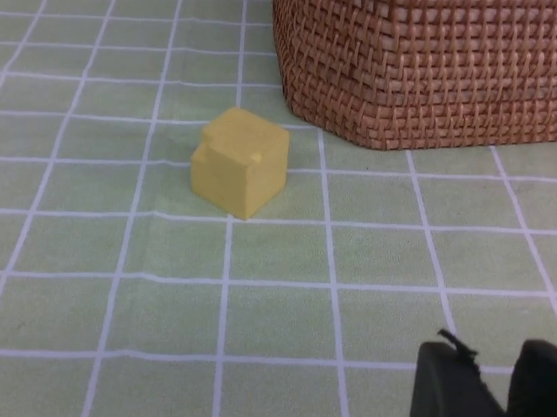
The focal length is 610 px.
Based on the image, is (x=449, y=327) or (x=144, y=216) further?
(x=144, y=216)

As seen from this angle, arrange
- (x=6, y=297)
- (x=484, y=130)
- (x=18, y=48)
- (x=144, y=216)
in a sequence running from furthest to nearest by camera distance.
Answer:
(x=18, y=48), (x=484, y=130), (x=144, y=216), (x=6, y=297)

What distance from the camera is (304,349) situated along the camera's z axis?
24.0cm

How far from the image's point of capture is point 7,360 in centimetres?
22.6

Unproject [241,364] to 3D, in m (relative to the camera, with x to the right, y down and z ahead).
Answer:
(-0.014, 0.060, 0.233)

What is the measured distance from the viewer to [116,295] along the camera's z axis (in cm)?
25.3

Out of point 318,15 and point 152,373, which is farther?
point 318,15

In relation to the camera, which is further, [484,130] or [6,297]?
[484,130]

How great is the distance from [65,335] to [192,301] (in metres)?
0.052

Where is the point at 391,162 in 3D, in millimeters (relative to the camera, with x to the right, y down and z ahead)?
(60, -24, 330)

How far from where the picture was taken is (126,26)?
41.8 centimetres

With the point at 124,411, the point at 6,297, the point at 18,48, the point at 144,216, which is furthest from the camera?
the point at 18,48

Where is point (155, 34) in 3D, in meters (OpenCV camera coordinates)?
(-0.082, -0.117, 0.413)

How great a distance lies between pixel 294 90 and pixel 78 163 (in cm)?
12.4

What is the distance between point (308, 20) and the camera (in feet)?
1.036

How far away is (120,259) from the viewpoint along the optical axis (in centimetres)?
26.7

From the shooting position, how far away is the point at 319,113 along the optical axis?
1.082 feet

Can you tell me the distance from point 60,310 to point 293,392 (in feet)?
0.326

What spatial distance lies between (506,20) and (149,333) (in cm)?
20.5

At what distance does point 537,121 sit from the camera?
0.328 m

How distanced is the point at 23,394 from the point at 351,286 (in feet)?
0.451

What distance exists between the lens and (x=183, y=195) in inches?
11.82

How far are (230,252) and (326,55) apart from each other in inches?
4.40
